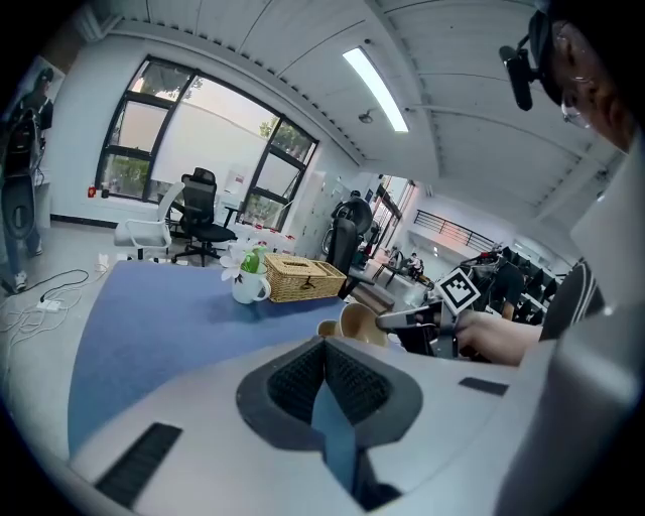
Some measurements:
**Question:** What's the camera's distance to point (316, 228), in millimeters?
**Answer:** 3099 mm

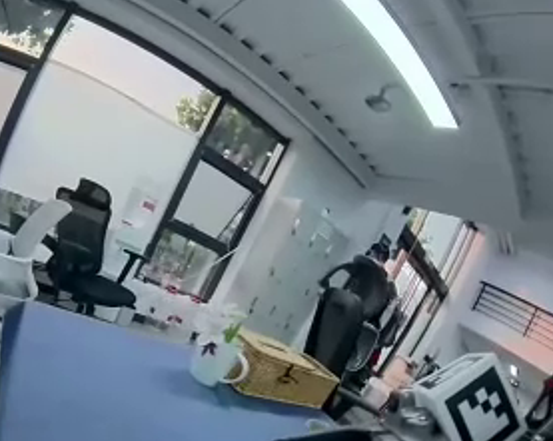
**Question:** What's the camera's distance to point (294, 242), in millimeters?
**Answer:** 3252 mm

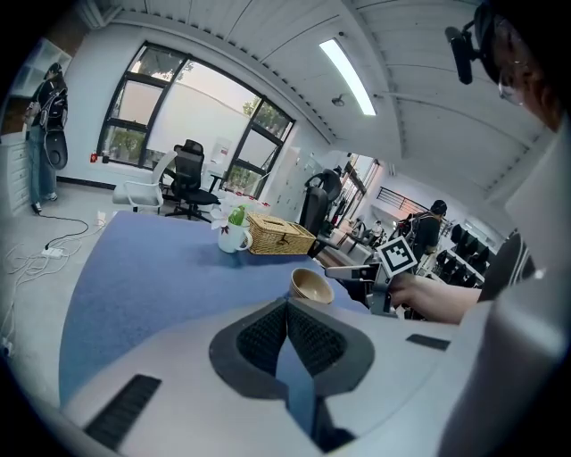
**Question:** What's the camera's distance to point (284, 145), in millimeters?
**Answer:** 2929 mm

